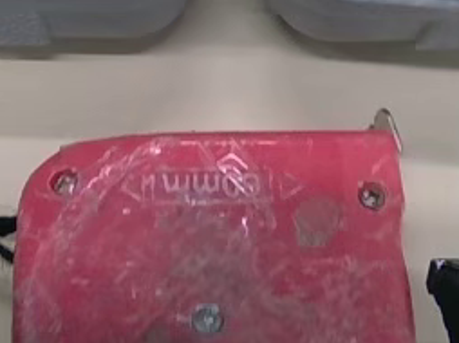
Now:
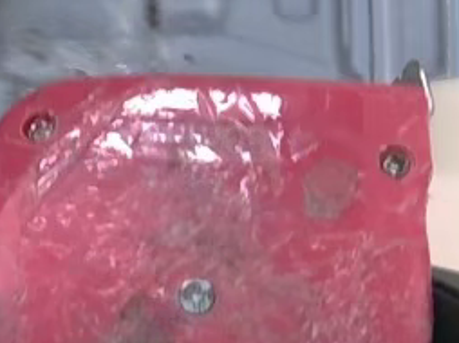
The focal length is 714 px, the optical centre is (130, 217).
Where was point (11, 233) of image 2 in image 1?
moved
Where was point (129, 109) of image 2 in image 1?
moved
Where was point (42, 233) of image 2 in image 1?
moved
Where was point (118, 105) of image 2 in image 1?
moved
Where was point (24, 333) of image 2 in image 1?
moved
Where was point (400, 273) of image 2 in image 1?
moved
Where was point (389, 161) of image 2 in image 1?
moved
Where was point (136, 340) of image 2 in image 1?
moved
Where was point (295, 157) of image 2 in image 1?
moved
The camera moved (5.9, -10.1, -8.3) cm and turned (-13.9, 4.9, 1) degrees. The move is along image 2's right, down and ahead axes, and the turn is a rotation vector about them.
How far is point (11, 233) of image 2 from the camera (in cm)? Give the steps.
In image 1: it moved, so can't triangulate
Depth by eye ~ 8.7 cm
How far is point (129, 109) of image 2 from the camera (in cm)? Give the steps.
In image 1: it moved, so can't triangulate
Depth by eye ~ 8.9 cm
